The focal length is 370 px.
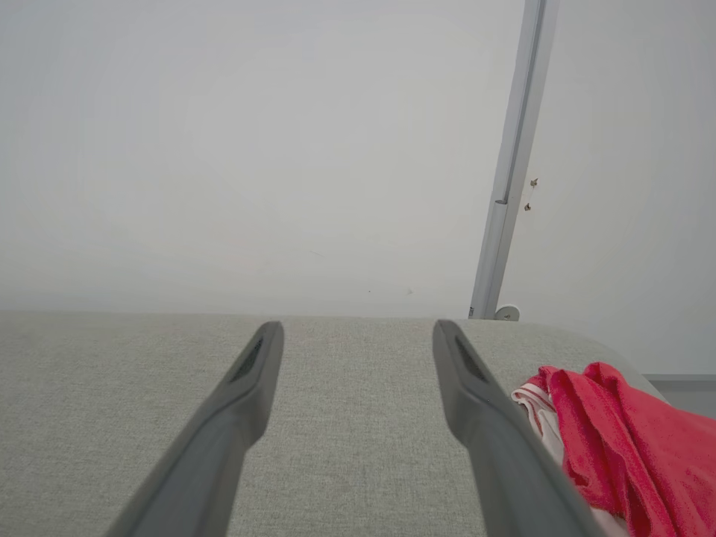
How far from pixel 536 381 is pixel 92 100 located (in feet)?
1.986

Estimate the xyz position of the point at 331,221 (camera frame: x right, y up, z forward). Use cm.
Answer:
(-4.0, 6.9, 54.6)

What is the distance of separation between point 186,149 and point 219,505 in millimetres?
517

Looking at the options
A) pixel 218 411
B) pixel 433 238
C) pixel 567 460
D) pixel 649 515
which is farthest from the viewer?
pixel 433 238

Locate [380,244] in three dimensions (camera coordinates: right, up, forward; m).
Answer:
(0.033, 0.037, 0.563)

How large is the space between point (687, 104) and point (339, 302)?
59.0cm

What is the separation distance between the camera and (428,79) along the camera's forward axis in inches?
18.56

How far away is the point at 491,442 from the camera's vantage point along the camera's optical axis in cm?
6.9

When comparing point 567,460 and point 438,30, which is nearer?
point 567,460

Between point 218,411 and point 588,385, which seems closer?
point 218,411

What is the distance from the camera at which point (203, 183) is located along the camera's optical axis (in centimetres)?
51.4

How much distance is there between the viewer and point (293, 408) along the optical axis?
0.289 metres

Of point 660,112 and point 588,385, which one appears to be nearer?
point 588,385

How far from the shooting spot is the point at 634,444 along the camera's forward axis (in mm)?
223

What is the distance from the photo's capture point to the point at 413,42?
1.482 ft

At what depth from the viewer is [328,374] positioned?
327mm

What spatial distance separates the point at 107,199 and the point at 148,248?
3.48 inches

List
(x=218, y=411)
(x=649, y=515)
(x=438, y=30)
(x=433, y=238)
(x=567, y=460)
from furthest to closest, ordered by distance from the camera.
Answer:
1. (x=433, y=238)
2. (x=438, y=30)
3. (x=567, y=460)
4. (x=649, y=515)
5. (x=218, y=411)

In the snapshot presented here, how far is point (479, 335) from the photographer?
405 mm

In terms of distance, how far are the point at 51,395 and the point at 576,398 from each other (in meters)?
0.403

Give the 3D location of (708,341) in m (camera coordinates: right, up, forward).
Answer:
(0.668, -0.140, 0.693)

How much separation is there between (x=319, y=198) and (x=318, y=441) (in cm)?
35.1

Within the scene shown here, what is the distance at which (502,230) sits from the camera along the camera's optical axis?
1.871ft
